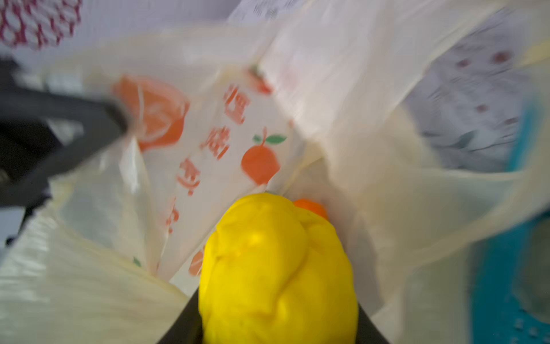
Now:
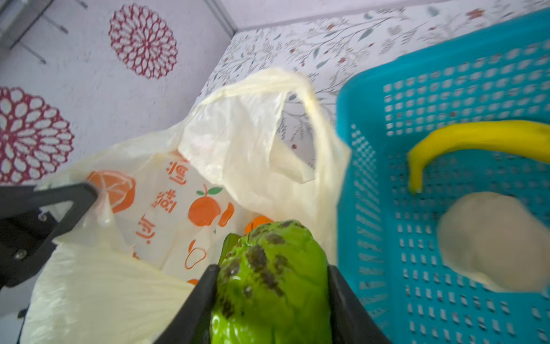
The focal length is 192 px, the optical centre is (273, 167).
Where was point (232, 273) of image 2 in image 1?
moved
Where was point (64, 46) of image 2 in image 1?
out of view
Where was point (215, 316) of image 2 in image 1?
moved
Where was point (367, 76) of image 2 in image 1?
out of view
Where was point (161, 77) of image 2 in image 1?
out of view
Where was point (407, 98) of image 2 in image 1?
out of view
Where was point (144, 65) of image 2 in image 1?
out of view
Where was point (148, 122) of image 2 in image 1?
[177, 11]
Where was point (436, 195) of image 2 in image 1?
out of view
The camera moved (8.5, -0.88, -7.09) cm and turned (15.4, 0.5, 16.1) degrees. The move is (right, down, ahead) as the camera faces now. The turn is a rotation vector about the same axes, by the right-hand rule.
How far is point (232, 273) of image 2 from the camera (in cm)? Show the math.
In image 1: it moved, so can't triangulate
Estimated depth: about 7.3 cm
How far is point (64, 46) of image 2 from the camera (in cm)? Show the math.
In image 1: out of view, so can't triangulate
Estimated depth: about 43.9 cm
